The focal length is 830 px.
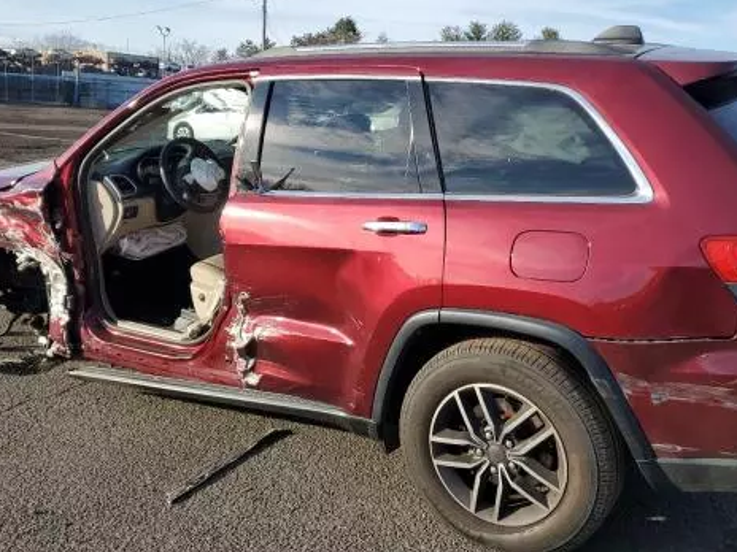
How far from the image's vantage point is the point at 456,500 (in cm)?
319

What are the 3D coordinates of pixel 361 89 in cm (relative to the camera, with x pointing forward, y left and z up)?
(338, 3, 75)

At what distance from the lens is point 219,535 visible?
323 cm

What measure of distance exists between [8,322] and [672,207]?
14.9 ft

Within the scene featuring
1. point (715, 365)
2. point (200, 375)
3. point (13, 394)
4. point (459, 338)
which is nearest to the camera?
point (715, 365)

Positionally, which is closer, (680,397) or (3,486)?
(680,397)

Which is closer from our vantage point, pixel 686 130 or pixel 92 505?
pixel 686 130

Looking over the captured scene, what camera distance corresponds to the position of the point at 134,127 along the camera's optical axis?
13.4ft

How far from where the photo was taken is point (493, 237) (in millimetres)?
2911

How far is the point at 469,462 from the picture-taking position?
316cm

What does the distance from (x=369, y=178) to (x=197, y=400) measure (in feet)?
4.57

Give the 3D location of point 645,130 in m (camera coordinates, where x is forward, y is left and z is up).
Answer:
(2.79, -0.94, 0.49)

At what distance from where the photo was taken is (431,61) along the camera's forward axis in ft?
10.6

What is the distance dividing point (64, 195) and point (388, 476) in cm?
211

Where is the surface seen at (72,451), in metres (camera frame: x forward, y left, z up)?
(3.89, 1.37, -0.81)

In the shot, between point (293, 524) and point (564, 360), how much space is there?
1.28 m

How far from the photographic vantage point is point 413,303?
3068 millimetres

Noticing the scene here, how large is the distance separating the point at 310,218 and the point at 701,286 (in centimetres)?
150

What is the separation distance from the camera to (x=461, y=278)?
2958 millimetres

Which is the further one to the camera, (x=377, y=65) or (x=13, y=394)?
(x=13, y=394)

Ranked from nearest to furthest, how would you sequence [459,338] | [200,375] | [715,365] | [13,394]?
[715,365]
[459,338]
[200,375]
[13,394]

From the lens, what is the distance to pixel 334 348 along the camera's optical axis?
336 centimetres

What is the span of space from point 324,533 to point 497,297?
3.87ft
